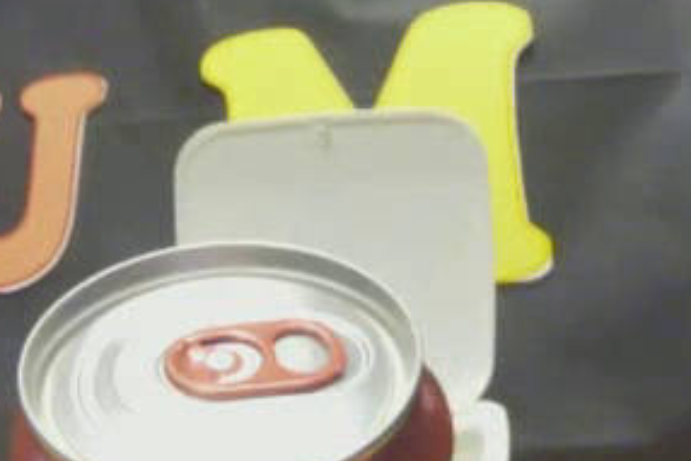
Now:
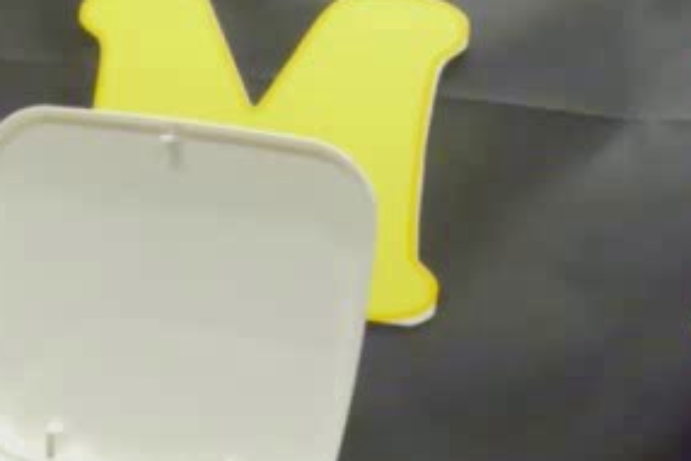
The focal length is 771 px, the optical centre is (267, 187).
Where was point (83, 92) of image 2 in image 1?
[219, 134]
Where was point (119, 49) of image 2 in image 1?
[241, 95]
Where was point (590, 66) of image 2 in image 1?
[640, 32]
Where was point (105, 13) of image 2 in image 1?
[222, 67]
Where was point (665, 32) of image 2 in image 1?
out of view
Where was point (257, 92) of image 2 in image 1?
[369, 108]
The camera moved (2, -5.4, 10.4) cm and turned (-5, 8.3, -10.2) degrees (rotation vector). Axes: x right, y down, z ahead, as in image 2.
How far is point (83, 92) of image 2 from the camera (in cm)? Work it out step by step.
Match in image 1: (219, 134)
Lens distortion: too large to triangulate
Depth ≈ 69.5 cm
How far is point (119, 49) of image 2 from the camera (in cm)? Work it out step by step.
Match in image 1: (241, 95)
Lens distortion: too large to triangulate
Depth ≈ 69.0 cm
